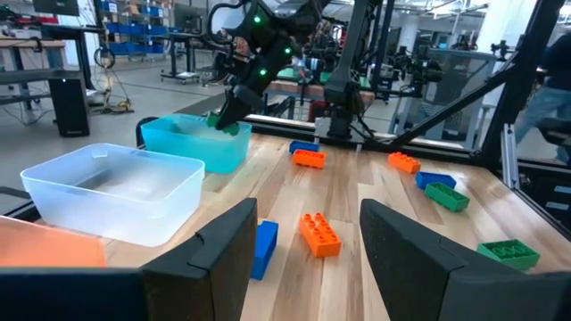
Can you tell me whether the orange bin at [37, 245] or the blue block at [266, 235] is farther from the gripper's fingertips?
Answer: orange bin
Can you tell me which way the gripper should slide sideways to line up with the green block at [510, 252]?
Answer: right
Will moving the gripper forward by 5.5 inches overshoot the green block at [510, 252] at the fingertips?
Answer: No.
